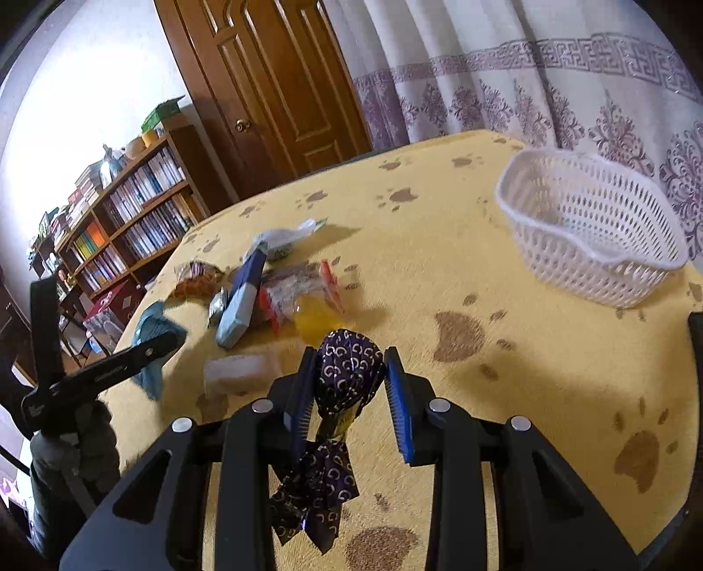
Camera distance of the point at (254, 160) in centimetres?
about 125.1 centimetres
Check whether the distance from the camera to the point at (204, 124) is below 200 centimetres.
yes
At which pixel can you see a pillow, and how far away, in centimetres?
No pillow in view, so I can't say.
